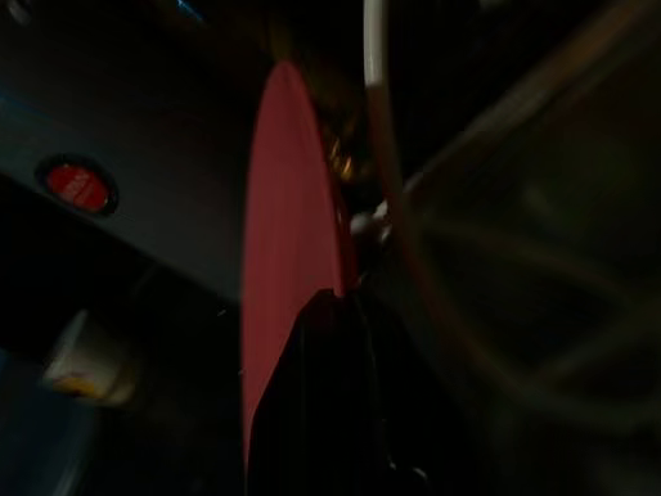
- The spot at pixel [328, 72] is less than 80 cm from camera, true? Yes or no?
- yes
- Camera-to-spot at pixel [524, 84] range in cm?
- I'd estimate 33.4 cm.
- Find the depth of the spot at pixel [140, 374]. In cm, please.
- It's about 54.0 cm away.
- Which is further off, the spot at pixel [377, 393] or the spot at pixel [163, 79]?
- The spot at pixel [163, 79] is further away.
- Estimate depth: the spot at pixel [53, 161]. In cm, please.
- It's 29.2 cm away.
- Estimate the camera's range to the spot at pixel [39, 89]. In cm, please.
- Close to 27.0 cm.
